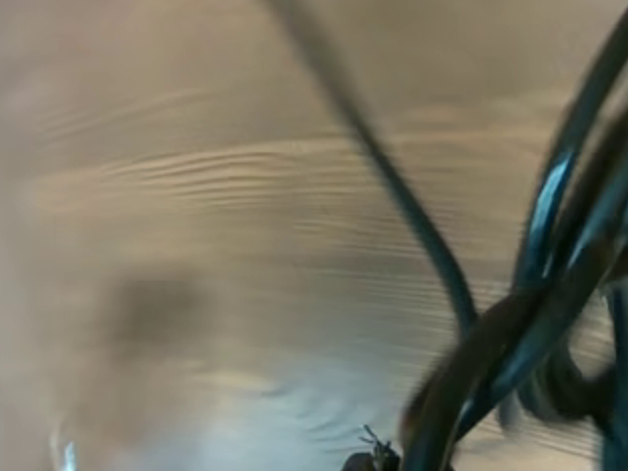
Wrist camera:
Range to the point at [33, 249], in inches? About 30.6 inches.
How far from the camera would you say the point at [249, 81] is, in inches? About 16.4 inches from the camera.
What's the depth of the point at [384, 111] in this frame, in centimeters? The point at [384, 111] sits about 33.4 centimeters away.
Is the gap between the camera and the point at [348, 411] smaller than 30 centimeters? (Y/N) N.
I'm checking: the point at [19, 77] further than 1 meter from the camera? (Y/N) N.
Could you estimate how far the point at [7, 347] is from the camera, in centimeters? Close to 79.3 centimeters.
